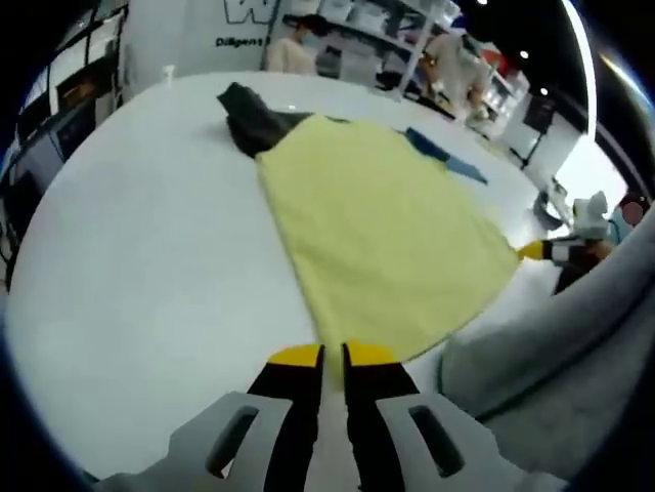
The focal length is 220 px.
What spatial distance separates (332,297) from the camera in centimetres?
16.3

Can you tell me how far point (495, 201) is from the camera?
421 mm

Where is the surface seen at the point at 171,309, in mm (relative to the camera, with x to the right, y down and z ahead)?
(-117, 46, 121)

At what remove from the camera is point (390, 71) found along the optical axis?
2190 mm

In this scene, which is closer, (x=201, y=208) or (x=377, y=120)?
(x=201, y=208)

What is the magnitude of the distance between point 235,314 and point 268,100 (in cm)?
48.8

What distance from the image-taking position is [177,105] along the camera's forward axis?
338mm

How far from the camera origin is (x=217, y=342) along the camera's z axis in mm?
120

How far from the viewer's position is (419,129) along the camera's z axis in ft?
1.903

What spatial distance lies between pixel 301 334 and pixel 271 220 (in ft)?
0.348

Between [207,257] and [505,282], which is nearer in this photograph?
[207,257]

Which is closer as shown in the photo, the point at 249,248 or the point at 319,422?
the point at 319,422

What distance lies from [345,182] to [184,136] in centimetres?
26.7

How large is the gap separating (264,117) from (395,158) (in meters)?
0.224

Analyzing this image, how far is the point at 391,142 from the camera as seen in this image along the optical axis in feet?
1.216

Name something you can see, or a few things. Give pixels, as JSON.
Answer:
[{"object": "grey sleeve", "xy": [553, 349]}, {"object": "white table", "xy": [143, 267]}]

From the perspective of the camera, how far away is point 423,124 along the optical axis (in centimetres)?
67.1

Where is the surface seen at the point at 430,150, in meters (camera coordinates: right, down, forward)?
(0.212, -0.208, 0.407)
